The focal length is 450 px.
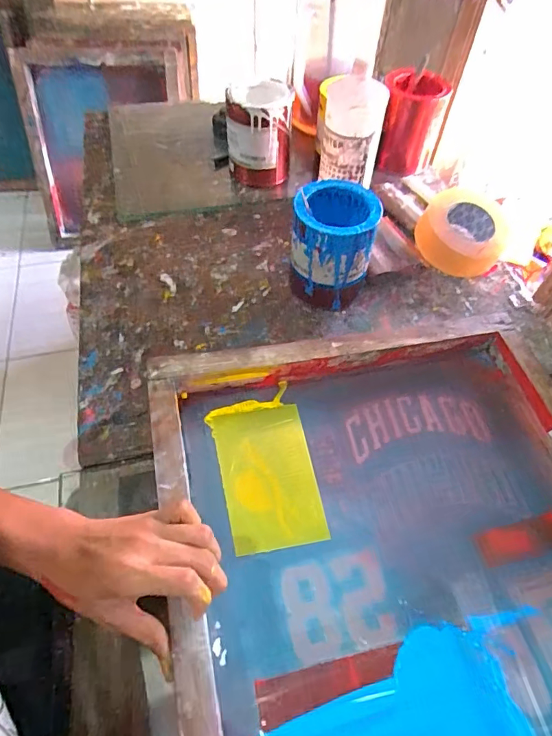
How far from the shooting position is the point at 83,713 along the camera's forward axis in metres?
0.48

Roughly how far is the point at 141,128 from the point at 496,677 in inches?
39.66

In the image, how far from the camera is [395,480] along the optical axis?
1.592ft

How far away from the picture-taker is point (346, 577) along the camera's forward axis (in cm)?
42.3

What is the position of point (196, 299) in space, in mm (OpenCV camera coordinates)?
(-111, -98, 639)

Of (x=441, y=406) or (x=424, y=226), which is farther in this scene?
(x=424, y=226)

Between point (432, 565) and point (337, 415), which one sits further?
point (337, 415)

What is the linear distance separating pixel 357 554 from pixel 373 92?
1.829ft

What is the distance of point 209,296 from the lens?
0.64 meters

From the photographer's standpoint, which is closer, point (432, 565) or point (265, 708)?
point (265, 708)

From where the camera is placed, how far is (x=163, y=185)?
0.81 m

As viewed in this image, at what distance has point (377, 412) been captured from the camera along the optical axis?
528 millimetres

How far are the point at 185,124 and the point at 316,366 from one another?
616mm

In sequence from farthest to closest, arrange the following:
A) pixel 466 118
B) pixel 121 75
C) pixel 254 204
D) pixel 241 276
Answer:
pixel 121 75
pixel 466 118
pixel 254 204
pixel 241 276

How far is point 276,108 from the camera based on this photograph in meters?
0.69

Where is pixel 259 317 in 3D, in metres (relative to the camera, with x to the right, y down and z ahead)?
(-0.022, -0.071, 0.628)

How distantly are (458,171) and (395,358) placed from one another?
0.65 meters

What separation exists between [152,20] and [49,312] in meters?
0.91

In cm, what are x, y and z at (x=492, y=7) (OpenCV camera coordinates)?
(34.6, -57.6, 69.9)

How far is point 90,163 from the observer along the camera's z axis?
842 millimetres

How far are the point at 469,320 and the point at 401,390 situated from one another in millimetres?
128

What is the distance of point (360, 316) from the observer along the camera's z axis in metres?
0.64

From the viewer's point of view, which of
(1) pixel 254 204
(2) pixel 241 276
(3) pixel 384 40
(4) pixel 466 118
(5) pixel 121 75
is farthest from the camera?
(5) pixel 121 75
